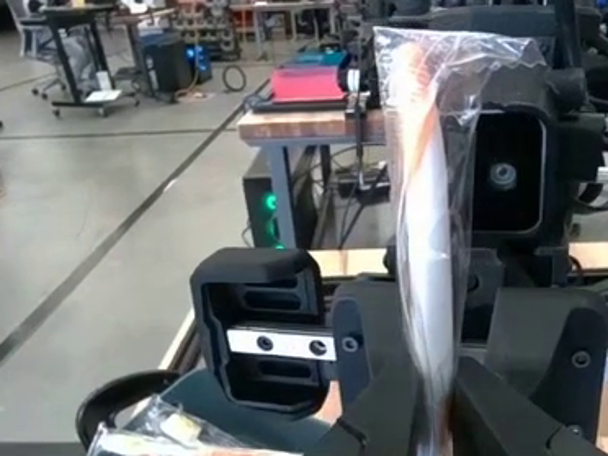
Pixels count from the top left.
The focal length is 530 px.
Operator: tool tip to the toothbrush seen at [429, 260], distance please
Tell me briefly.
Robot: Right now, the toothbrush seen at [429, 260] is 29 millimeters from the gripper tips.
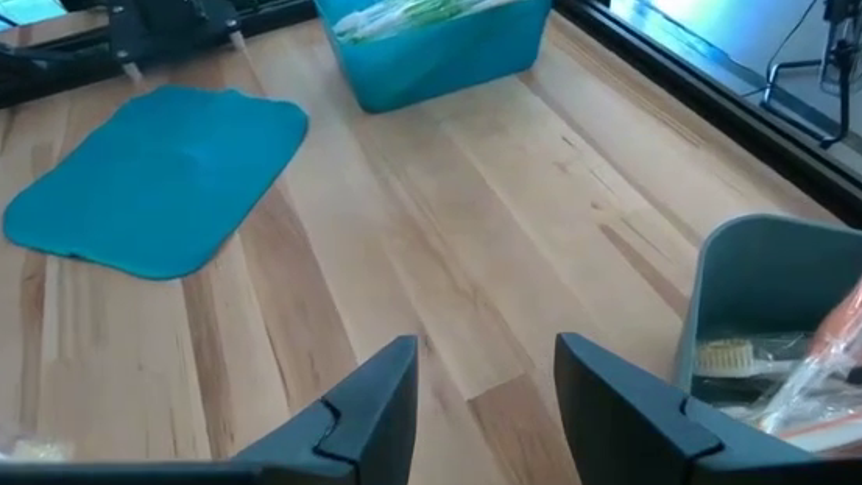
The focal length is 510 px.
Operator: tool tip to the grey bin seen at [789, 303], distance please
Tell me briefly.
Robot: Right now, the grey bin seen at [789, 303] is 216 millimeters from the gripper tips.
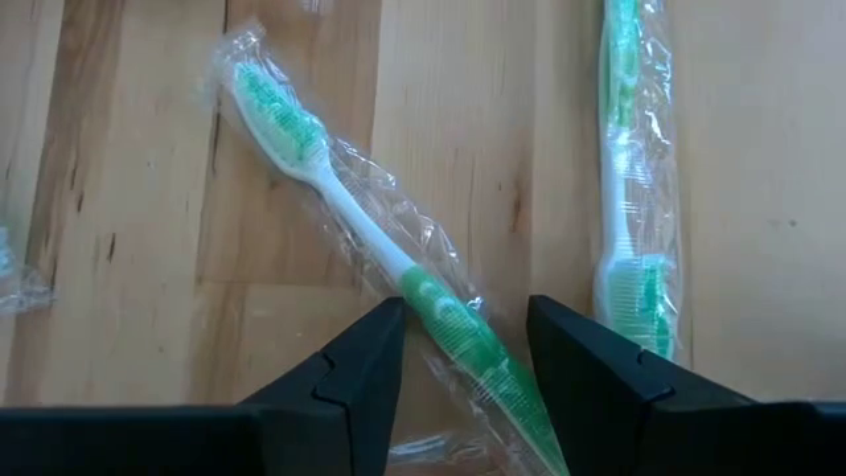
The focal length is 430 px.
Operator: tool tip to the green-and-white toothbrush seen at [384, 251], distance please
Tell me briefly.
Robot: Right now, the green-and-white toothbrush seen at [384, 251] is 27 millimeters from the gripper tips.
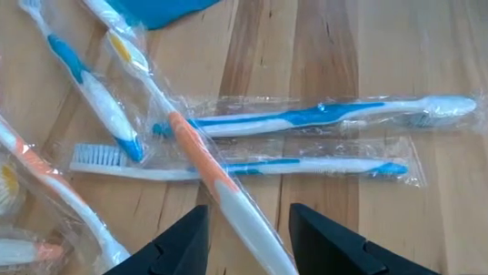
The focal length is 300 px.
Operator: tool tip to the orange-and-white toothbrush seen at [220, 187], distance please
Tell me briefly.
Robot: Right now, the orange-and-white toothbrush seen at [220, 187] is 42 millimeters from the gripper tips.
